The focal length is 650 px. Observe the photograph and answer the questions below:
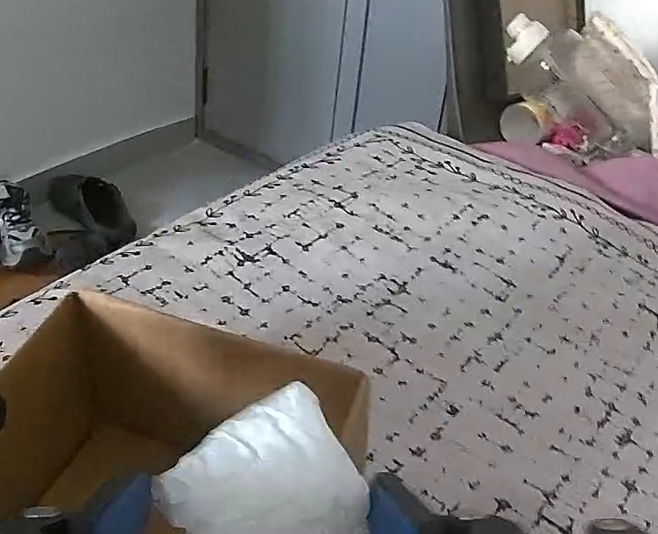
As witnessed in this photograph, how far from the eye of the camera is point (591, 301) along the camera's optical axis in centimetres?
50.7

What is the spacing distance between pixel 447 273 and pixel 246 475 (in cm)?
40.3

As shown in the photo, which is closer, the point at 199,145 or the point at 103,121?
the point at 103,121

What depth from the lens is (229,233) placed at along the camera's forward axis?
0.532 metres

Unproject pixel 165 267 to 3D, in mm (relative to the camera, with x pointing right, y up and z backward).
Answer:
(-124, 1, -486)

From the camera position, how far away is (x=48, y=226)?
134.3 centimetres

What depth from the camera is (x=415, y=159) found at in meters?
0.676

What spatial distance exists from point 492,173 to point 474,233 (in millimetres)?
124

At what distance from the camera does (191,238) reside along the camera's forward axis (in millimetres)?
520

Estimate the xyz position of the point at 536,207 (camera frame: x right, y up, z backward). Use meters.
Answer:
(0.199, 0.059, -0.603)

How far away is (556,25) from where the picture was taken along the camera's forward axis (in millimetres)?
1006

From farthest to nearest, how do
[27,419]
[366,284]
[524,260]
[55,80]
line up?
[55,80] > [524,260] > [366,284] > [27,419]

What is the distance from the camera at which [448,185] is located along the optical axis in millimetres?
639

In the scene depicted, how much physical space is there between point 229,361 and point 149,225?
3.872 ft

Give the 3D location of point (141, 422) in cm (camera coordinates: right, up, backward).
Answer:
(-10.3, -8.6, -34.4)

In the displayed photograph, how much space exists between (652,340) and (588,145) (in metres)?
0.427

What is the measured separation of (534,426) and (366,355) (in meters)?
0.123

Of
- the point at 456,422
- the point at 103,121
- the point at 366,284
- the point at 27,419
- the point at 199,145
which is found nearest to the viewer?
the point at 27,419

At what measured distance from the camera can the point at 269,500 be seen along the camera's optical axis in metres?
0.131

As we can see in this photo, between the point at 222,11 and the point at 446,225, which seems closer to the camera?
the point at 446,225

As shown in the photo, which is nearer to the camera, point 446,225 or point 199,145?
point 446,225

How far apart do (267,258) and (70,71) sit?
44.87 inches

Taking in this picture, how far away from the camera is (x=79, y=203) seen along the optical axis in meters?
1.336
